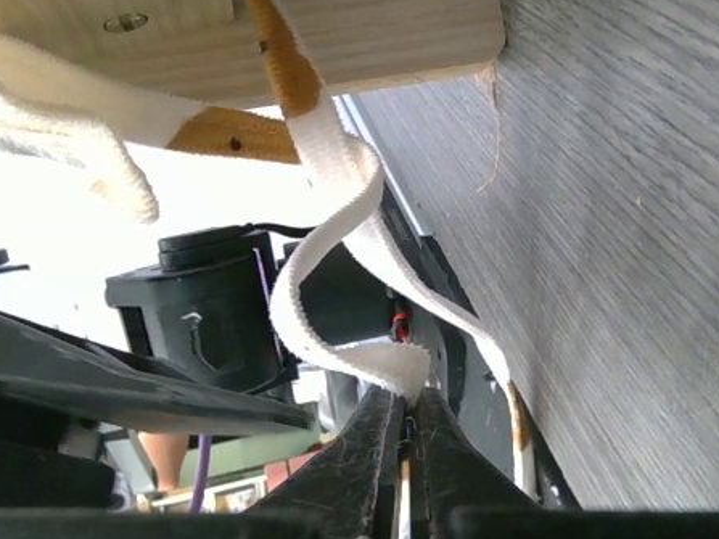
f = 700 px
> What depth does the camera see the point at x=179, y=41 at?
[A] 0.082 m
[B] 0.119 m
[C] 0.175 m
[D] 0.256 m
C
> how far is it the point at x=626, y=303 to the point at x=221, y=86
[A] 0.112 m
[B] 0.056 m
A
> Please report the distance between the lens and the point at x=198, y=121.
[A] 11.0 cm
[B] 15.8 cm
B
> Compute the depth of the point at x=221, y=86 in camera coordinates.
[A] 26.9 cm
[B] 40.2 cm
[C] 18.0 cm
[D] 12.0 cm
C
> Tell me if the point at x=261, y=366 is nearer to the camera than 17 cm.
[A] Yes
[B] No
B
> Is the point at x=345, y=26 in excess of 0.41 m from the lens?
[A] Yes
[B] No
B
